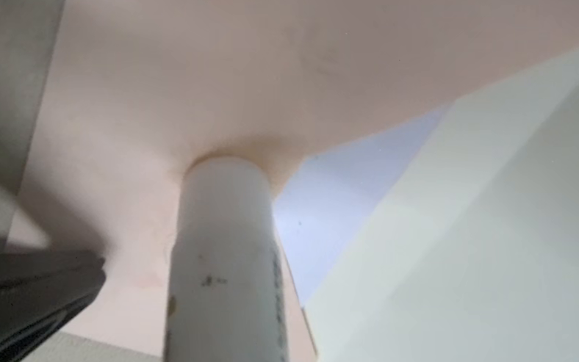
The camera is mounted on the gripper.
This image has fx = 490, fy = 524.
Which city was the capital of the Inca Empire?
The capital of the Inca Empire was Cusco.
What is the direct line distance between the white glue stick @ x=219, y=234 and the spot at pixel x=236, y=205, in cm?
0.9 cm or so.
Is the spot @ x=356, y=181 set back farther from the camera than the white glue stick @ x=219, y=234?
yes
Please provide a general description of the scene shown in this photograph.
A white cylindrical object with dark markings is seen close up against a flat, pale pink surface. A pale lavender area and a white area lie to its right, and part of a dark gripper finger is visible on the left.
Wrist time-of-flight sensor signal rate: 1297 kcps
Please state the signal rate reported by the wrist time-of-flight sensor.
The reported signal rate is 1297 kcps.
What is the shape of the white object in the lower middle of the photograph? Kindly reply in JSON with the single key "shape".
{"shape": "cylinder"}
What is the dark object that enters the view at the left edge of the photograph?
A gripper finger
